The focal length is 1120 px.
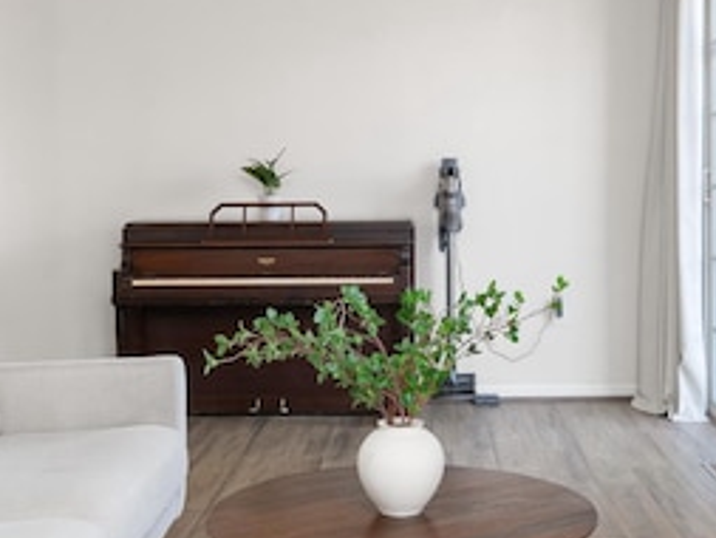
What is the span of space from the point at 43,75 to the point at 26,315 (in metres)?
1.24

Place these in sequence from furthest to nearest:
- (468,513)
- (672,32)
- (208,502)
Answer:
(672,32) → (208,502) → (468,513)

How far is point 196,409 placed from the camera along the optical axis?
549 cm

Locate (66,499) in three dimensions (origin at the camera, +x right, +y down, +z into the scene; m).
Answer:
(-0.64, 0.50, 2.57)

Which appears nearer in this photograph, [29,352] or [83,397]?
[83,397]

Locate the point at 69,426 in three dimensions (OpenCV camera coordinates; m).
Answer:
(-0.83, 0.45, 3.37)

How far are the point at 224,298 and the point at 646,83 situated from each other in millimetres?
2368

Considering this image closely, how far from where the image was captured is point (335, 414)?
549cm

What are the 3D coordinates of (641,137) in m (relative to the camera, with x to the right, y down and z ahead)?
(1.45, -0.67, 5.64)

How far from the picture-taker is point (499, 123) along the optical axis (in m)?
5.69

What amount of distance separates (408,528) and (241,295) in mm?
2895

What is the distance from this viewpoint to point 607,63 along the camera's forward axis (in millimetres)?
5618

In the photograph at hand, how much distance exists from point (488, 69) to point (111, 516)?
368 cm

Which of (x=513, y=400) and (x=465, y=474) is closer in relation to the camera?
(x=465, y=474)

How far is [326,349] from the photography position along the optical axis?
102 inches

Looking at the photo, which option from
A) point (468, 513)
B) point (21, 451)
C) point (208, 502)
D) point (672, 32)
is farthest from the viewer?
point (672, 32)

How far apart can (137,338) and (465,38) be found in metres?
2.20

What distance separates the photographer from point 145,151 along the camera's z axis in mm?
5822

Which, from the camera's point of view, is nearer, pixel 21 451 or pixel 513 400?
pixel 21 451

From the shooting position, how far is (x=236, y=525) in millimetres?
2541

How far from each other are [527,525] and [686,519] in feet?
4.88

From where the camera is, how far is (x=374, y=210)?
5.75 meters

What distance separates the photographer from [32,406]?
338cm
